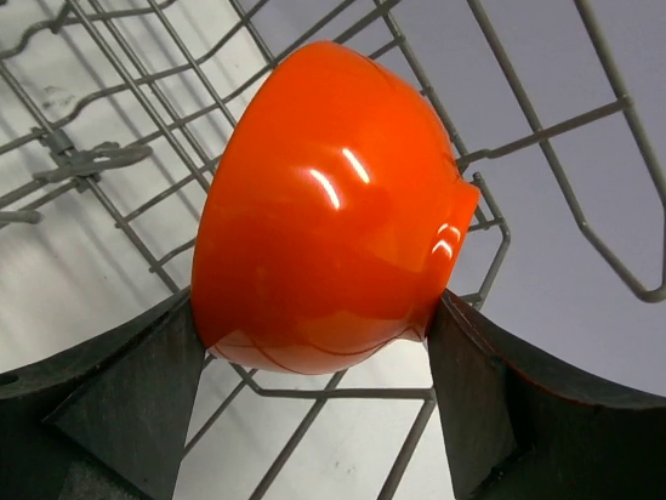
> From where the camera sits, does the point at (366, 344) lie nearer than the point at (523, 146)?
Yes
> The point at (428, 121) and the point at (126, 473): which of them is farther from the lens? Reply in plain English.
The point at (428, 121), it's more distant.
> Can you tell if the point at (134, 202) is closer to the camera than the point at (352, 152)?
No
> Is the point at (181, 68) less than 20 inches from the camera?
Yes
